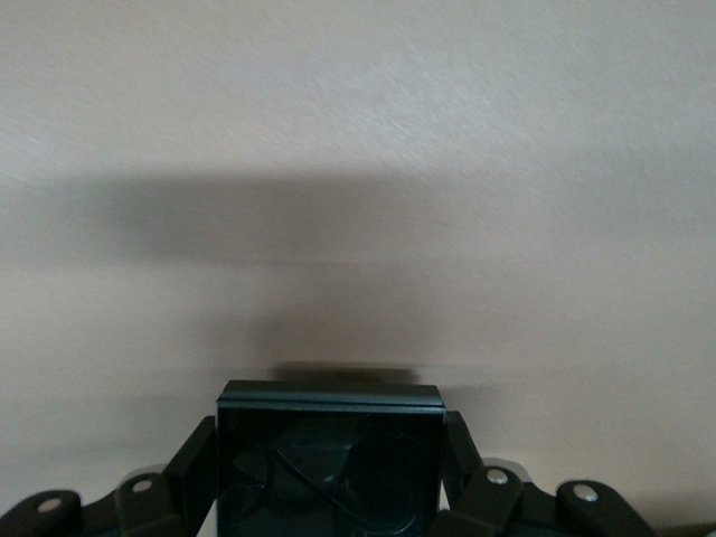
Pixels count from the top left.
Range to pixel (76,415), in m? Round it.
Approximately 0.15 meters

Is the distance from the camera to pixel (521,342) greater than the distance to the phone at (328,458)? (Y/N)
Y

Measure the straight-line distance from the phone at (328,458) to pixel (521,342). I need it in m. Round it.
Approximately 0.08 meters

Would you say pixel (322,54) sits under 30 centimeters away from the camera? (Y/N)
Y

